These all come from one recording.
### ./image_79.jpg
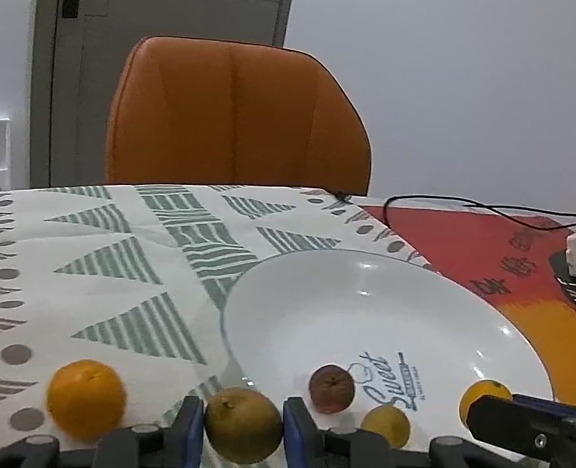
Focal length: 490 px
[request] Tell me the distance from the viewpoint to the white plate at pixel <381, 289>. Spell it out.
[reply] Three hundred fifty-two millimetres
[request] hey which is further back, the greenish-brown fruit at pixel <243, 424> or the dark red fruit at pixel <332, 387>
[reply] The dark red fruit
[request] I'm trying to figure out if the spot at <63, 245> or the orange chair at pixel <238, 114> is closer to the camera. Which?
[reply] The spot at <63, 245>
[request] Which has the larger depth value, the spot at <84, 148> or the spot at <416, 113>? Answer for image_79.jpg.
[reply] The spot at <84, 148>
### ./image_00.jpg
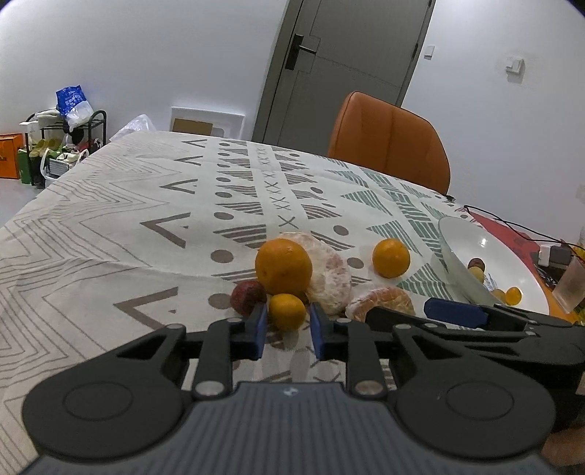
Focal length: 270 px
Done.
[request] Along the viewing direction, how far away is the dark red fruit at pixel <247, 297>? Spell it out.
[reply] One hundred sixty-eight millimetres
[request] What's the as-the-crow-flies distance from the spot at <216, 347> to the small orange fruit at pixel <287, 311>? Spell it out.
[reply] Ninety-two millimetres
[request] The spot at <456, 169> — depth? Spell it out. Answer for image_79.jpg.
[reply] One thousand eighty millimetres
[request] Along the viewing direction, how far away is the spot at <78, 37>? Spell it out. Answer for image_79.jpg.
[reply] One thousand four hundred seven millimetres
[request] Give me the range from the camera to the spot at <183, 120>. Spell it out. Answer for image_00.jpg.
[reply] One thousand four hundred twenty-four millimetres
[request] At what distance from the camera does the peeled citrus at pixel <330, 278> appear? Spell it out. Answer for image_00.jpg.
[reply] Two hundred ten millimetres
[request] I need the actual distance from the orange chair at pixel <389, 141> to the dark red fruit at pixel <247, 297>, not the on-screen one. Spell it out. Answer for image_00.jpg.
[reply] Seven hundred ninety-four millimetres
